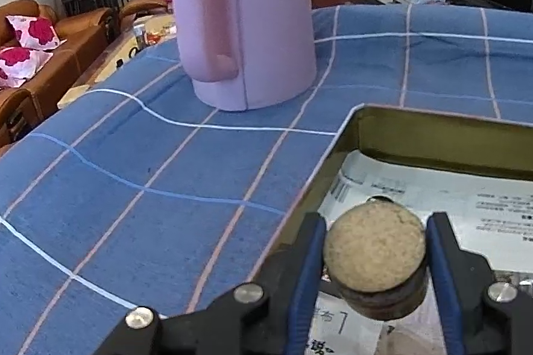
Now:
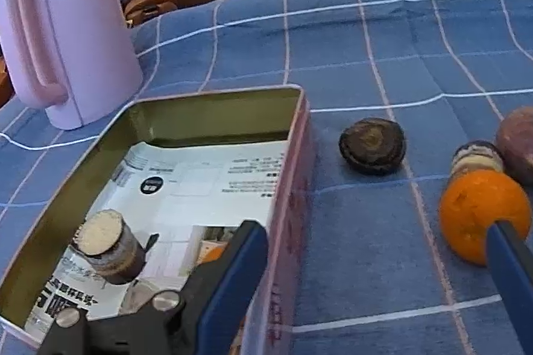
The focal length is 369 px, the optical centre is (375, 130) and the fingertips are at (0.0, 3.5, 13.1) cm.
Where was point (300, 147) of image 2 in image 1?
out of view
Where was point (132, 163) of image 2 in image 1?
[349, 174]
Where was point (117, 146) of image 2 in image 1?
[341, 151]
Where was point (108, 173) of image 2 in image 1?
[330, 183]
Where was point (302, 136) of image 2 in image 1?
out of view
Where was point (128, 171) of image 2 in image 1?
[345, 183]
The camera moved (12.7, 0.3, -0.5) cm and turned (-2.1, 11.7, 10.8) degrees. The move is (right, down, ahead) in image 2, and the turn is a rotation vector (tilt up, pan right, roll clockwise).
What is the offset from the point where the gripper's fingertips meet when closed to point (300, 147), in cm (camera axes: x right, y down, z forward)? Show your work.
In image 1: out of view, so can't triangulate
Depth by eye ≈ 20.4 cm
Right of the camera = (x − centre x) × depth ÷ focal length = (300 − 375) × 20.4 ÷ 369 = -4.1 cm
Down from the camera = (y − centre y) × depth ÷ focal length = (147 − 130) × 20.4 ÷ 369 = 0.9 cm
Offset = (right, down, depth) − fingertips = (-4.1, 0.9, 20.4) − (0.0, 3.5, 13.1) = (-4.1, -2.6, 7.3) cm
Between the fingers? no
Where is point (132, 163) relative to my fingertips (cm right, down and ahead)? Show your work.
In image 1: (349, 174)
Lens distortion: too large to triangulate
Depth by eye ≈ 24.2 cm
Right of the camera ≈ -18.8 cm
Down from the camera ≈ 2.6 cm
Offset = (right, down, depth) − fingertips = (-18.8, 2.6, 24.2) − (0.0, 3.5, 13.1) = (-18.8, -0.9, 11.1) cm
Between the fingers? no
